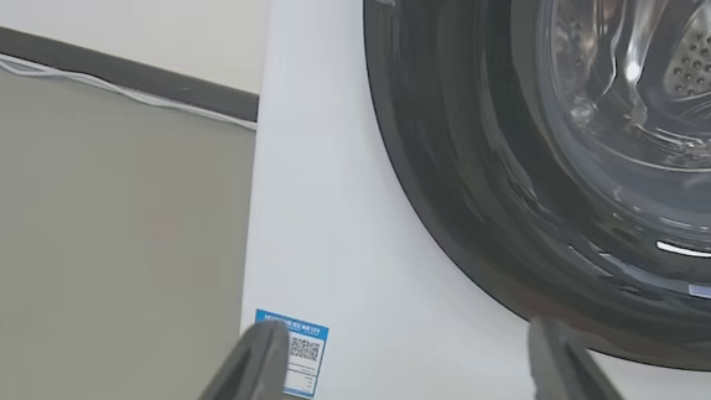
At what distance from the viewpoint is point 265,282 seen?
0.530 meters

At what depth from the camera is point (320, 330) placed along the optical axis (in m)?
0.550

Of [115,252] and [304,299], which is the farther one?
[115,252]

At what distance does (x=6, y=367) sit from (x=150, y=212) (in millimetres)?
286

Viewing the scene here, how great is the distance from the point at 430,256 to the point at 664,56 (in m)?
0.222

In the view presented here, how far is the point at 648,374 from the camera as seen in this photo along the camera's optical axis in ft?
1.626

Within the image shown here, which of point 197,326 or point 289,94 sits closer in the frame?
point 289,94

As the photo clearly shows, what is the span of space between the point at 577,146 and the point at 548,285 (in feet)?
0.346

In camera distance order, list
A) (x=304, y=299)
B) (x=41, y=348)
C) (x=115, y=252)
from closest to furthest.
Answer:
1. (x=304, y=299)
2. (x=41, y=348)
3. (x=115, y=252)

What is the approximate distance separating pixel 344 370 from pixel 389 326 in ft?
0.261

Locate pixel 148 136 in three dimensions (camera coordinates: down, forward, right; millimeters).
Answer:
(-100, 1015, -328)

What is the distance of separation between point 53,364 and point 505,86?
0.542m

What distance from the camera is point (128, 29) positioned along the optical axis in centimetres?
105.0

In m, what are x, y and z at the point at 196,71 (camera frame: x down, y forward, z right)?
(-0.213, 1.057, -0.261)

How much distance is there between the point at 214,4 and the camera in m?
0.989

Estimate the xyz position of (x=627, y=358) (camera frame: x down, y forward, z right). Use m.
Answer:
(0.127, 0.460, 0.218)

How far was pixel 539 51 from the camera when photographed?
39.2 cm

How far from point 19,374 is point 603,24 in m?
0.631

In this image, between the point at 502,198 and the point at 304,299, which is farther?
the point at 304,299

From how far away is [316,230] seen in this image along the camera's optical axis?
0.489 meters

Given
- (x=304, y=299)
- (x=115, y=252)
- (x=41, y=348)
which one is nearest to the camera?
(x=304, y=299)

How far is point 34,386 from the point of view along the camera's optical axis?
0.623 meters

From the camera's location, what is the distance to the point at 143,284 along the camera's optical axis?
75.8cm
